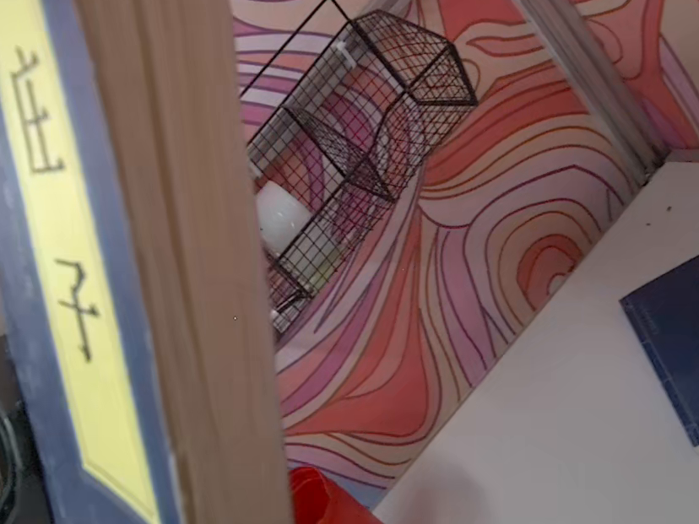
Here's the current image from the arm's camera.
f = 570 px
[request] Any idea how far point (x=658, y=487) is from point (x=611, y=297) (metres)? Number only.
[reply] 0.230
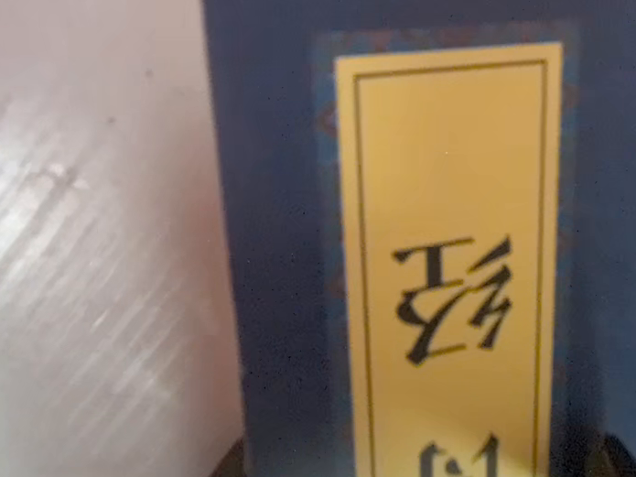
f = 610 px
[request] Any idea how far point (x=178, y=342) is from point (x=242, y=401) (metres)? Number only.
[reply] 0.013
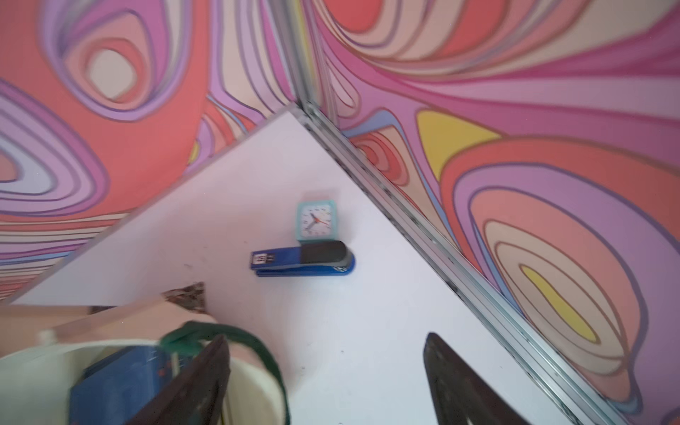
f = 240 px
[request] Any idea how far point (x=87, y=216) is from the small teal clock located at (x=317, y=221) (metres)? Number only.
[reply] 0.437
